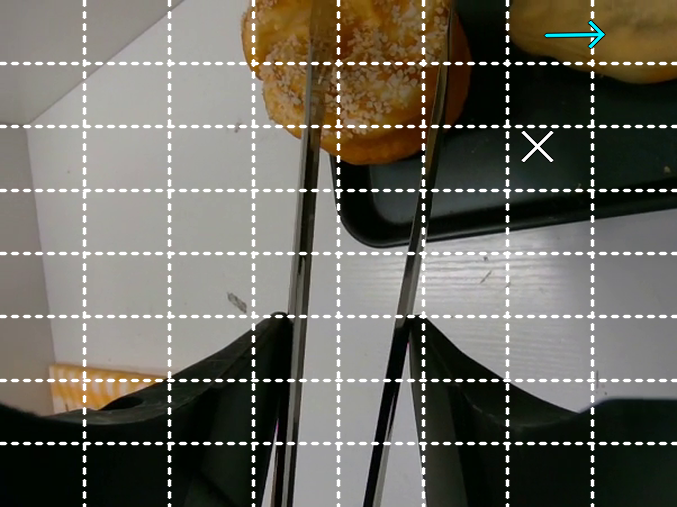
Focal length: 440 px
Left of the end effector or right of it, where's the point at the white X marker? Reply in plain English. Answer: Pretty sure it's right.
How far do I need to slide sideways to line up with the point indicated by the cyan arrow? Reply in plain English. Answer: Best guess: 109 mm right.
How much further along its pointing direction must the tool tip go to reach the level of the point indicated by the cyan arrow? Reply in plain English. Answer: Still 121 mm.
